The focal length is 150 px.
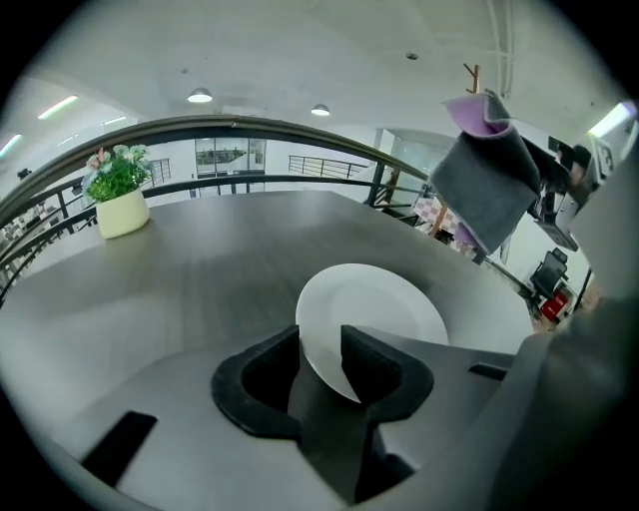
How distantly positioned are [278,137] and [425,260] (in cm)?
67.2

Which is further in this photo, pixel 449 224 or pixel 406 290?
pixel 449 224

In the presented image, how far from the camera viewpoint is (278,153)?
6.446m

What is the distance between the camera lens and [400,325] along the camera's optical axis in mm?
128

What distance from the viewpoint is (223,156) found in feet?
18.045

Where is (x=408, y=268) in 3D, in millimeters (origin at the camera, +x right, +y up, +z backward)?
(154, -29, -238)

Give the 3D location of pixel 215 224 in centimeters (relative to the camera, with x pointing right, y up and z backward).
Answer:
(-21.1, 5.7, -26.8)

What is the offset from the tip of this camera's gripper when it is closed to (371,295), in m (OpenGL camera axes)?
(0.044, 0.009, -0.034)

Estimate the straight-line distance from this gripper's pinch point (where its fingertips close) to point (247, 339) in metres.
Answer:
0.072

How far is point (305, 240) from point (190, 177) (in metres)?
7.674

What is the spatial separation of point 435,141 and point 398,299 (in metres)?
5.171

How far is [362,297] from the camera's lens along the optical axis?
142mm

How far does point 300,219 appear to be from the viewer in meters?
0.344

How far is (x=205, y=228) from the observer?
0.820 feet

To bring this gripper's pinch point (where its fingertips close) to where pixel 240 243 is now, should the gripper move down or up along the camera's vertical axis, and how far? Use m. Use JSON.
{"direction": "up", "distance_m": 0.068}

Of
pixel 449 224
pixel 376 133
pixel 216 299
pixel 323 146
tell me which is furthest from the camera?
pixel 376 133

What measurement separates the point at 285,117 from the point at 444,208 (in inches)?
292.15

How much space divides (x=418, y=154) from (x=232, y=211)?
6.029 meters

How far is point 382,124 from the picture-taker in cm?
324.8

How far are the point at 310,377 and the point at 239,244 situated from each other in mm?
209

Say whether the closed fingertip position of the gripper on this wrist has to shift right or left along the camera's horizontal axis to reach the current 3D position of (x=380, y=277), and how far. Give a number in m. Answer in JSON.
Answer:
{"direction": "right", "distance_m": 0.058}

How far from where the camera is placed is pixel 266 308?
0.141m

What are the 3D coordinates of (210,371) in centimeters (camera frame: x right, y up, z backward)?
(-8.3, -9.1, -8.1)

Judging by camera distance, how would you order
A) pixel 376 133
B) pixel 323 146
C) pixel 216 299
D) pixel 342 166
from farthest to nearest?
pixel 342 166 → pixel 376 133 → pixel 323 146 → pixel 216 299

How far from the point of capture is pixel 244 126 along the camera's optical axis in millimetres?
416

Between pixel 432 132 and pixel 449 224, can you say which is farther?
pixel 432 132

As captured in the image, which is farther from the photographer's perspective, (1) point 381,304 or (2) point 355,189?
(2) point 355,189
